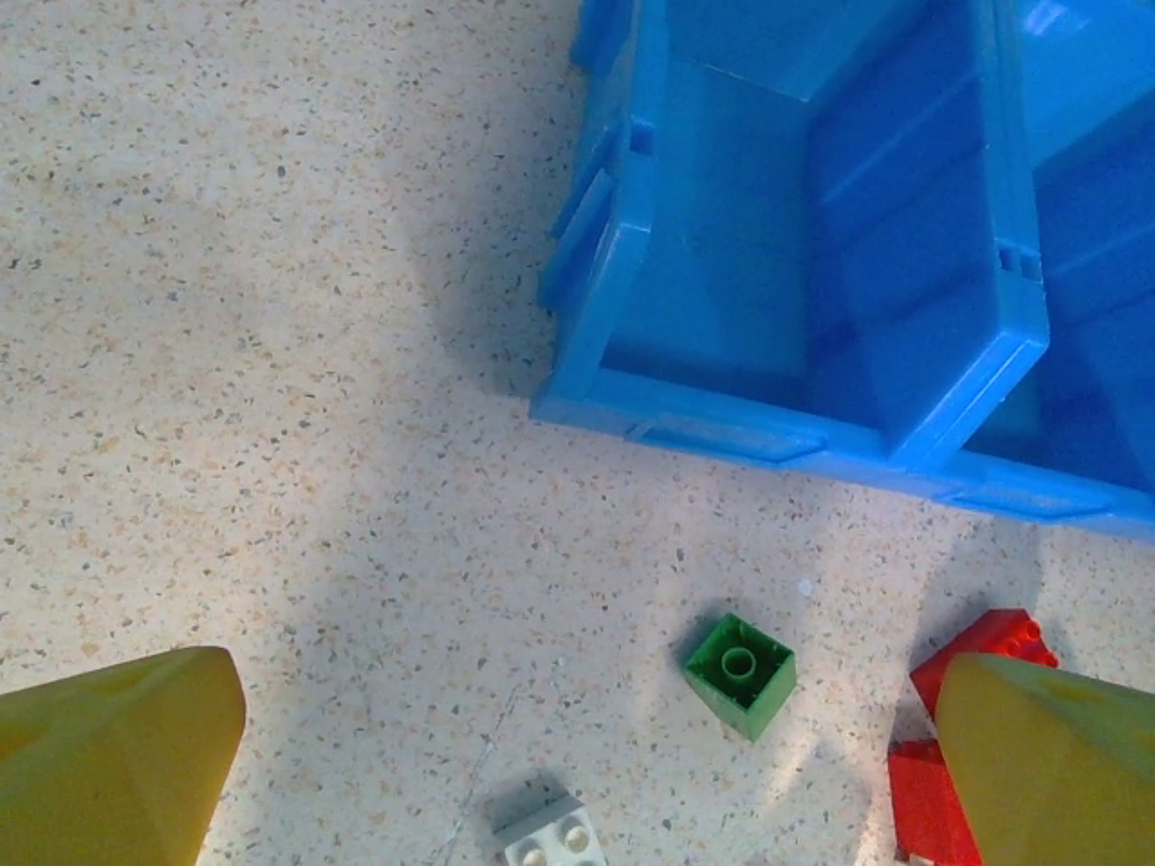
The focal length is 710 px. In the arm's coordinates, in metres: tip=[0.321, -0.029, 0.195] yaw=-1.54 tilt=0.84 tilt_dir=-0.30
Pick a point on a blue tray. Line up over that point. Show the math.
Blue tray: at (722, 433)
Where the gripper would land: (422, 665)
Gap right in the picture: about 0.101 m
Gap up in the picture: about 0.085 m
Picture right, in the arm's axes = (cos(yaw), sin(yaw)) = (cos(-1.54), sin(-1.54)) = (0.031, -1.000)
Picture up, in the arm's axes = (-sin(yaw), cos(yaw)) = (1.000, 0.031)
Move = gap right * picture right + gap up * picture up = 0.101 * (0.031, -1.000) + 0.085 * (1.000, 0.031) = (0.088, -0.098) m
New position = tip + move = (0.321, -0.029) + (0.088, -0.098) = (0.409, -0.127) m
Length of the move = sqrt(0.088^2 + (-0.098)^2) = 0.132 m
Lined up before the move (within 0.02 m)? 0.132 >= 0.02, so no
